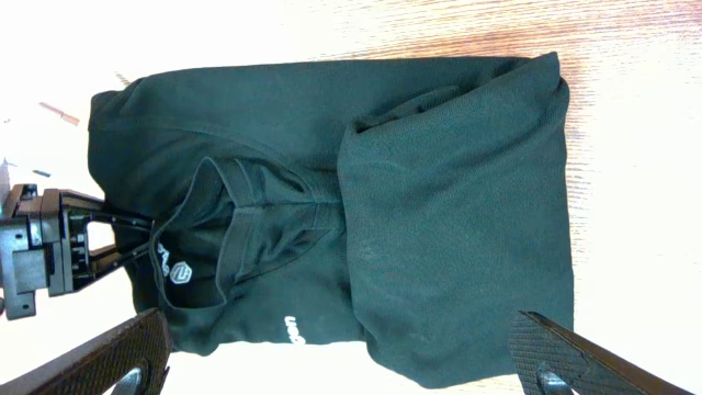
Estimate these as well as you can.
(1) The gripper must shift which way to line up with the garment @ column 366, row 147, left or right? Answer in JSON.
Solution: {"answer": "right"}
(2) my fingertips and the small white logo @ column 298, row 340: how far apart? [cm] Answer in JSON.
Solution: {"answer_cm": 20.3}
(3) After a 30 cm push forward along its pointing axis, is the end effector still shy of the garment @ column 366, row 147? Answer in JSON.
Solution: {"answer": false}
